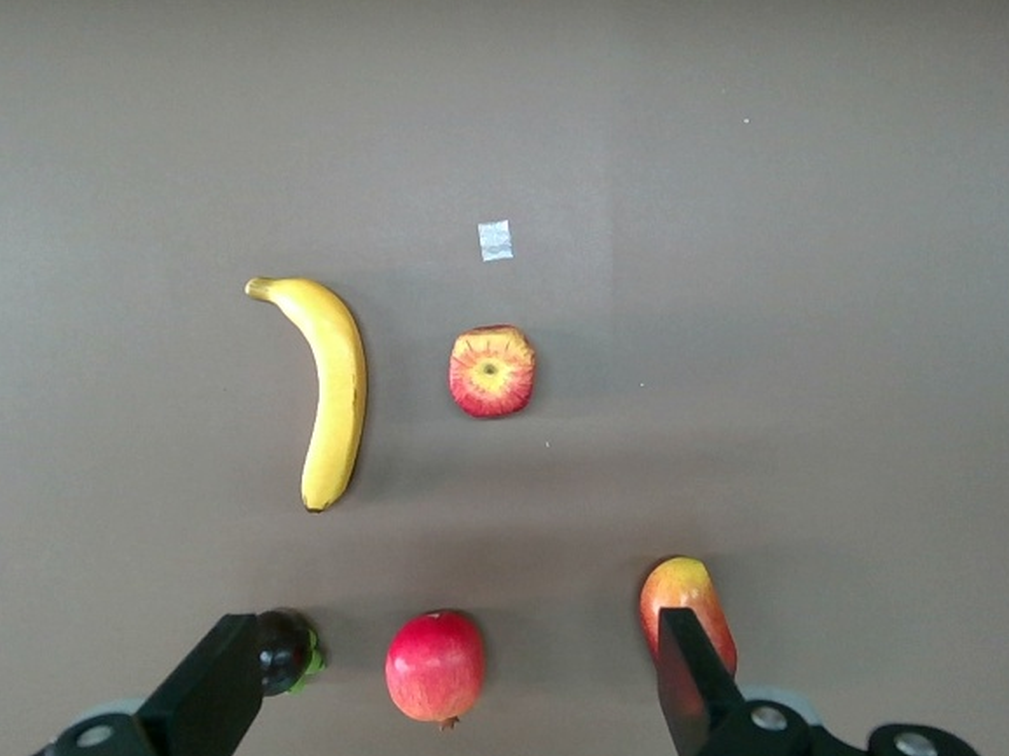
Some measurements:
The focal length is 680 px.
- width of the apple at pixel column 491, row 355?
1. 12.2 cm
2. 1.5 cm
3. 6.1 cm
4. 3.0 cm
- 3
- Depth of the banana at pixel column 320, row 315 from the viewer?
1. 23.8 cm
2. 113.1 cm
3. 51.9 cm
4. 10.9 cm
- 3
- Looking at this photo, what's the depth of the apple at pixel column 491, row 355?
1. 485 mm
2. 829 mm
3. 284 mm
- 1
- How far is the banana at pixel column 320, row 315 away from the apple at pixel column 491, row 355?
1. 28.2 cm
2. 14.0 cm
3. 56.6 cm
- 2
